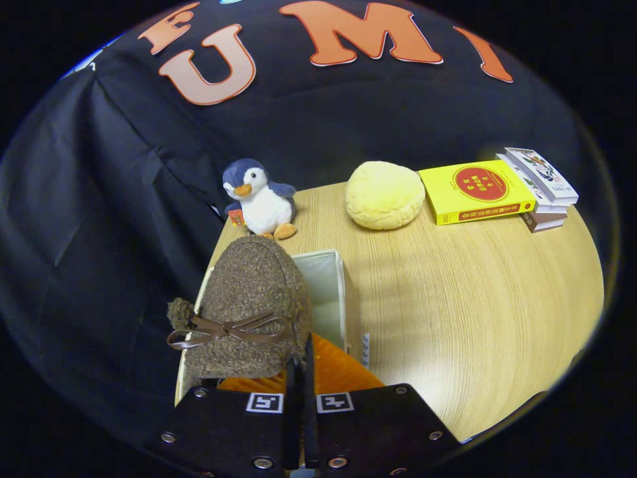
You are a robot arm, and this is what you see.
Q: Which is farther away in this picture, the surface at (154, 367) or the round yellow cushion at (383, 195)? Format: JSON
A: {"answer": "surface at (154, 367)"}
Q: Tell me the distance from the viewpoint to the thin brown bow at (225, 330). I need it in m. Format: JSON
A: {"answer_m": 0.109}
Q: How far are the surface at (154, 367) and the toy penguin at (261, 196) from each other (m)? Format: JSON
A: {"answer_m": 0.773}
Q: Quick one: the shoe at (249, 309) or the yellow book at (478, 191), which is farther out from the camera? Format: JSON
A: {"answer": "yellow book"}
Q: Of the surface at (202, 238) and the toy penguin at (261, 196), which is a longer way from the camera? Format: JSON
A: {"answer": "surface at (202, 238)"}
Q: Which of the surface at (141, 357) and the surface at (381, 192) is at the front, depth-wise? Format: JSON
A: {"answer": "surface at (381, 192)"}
